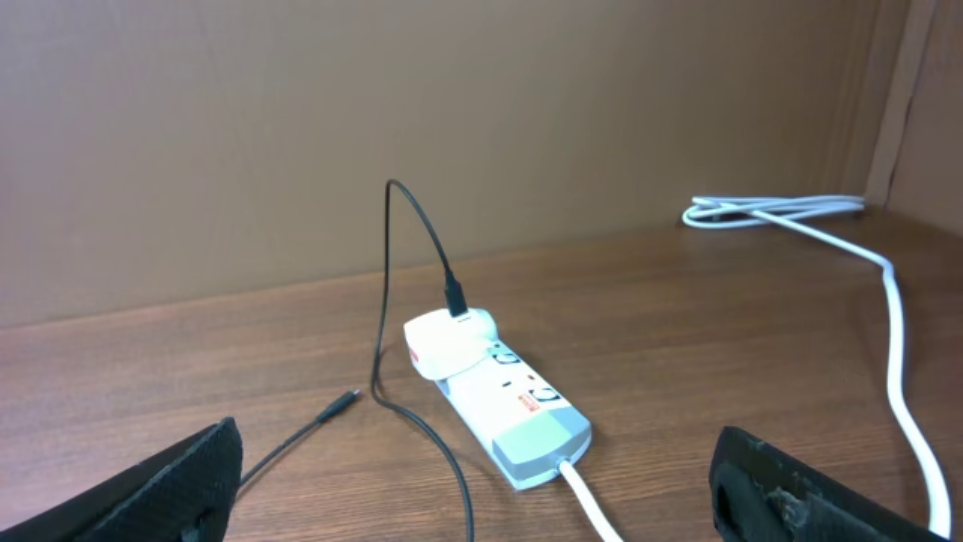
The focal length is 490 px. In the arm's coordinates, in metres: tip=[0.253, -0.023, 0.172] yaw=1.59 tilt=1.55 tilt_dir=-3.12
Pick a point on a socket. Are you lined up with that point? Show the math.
Socket: at (512, 407)
Spot straight below the gripper: below the image
Gap right in the image ≈ 0.004 m
Gap up in the image ≈ 0.192 m
Image right, in the arm's axes = (cos(yaw), sin(yaw)) = (cos(1.59), sin(1.59)) = (-0.019, 1.000)
Image up, in the arm's axes = (-sin(yaw), cos(yaw)) = (-1.000, -0.019)
Move = gap right * image right + gap up * image up = 0.004 * (-0.019, 1.000) + 0.192 * (-1.000, -0.019) = (-0.192, 0.000) m
New position = tip + move = (0.253, -0.023) + (-0.192, 0.000) = (0.061, -0.023) m
Distance to move = sqrt((-0.192)^2 + 0.000^2) = 0.192 m
Lined up (within 0.02 m)? 0.192 >= 0.02, so no
